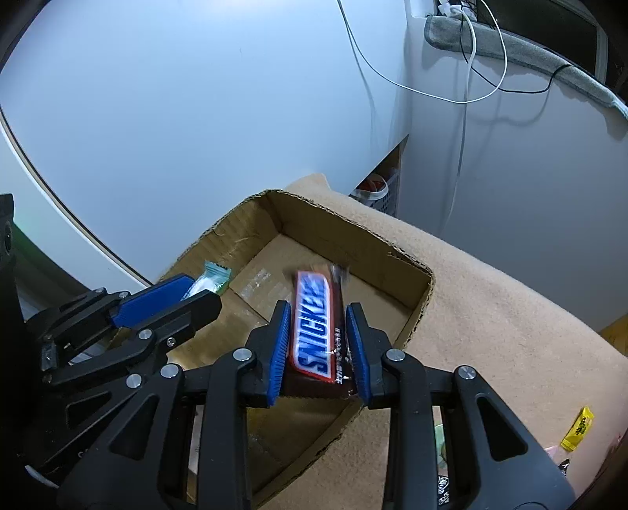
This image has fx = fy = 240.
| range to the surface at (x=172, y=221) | 8.1 inches |
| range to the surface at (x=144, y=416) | 1.7 inches |
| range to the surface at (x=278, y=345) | 3.3 inches |
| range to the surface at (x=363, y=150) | 16.4 inches |
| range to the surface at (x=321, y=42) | 8.6 inches |
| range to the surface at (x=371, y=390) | 2.6 inches |
